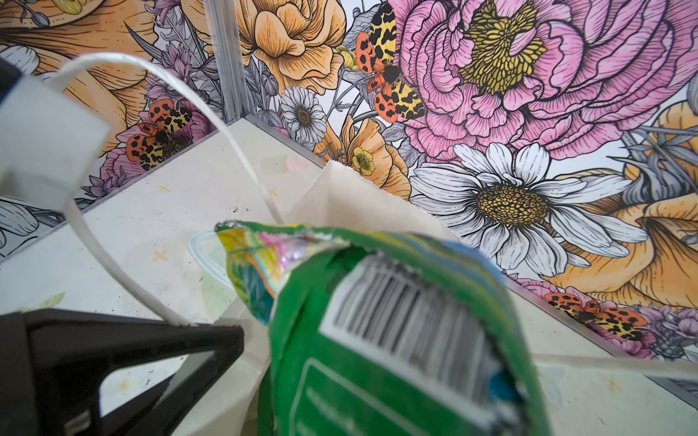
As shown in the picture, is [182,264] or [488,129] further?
[182,264]

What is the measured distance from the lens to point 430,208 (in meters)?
0.520

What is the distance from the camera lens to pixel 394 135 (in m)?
0.462

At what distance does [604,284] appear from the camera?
0.419 metres

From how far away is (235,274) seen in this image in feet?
0.319

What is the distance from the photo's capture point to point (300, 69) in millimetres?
486

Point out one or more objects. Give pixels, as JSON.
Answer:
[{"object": "green snack packet", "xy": [381, 331]}]

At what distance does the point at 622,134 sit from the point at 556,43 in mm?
132

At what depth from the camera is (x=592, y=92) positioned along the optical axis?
0.288 m

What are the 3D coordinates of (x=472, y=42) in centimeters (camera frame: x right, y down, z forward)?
(17.0, -23.0, 31.8)

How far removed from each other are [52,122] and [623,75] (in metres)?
0.455

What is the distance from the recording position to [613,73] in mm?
270

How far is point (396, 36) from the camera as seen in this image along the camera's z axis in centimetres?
36.0

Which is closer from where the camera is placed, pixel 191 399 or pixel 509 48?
pixel 191 399

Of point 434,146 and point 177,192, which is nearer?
point 434,146

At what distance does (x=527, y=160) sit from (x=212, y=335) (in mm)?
446

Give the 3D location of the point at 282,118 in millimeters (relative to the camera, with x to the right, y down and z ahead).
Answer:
(-147, -258, 600)

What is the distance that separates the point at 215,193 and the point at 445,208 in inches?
18.17
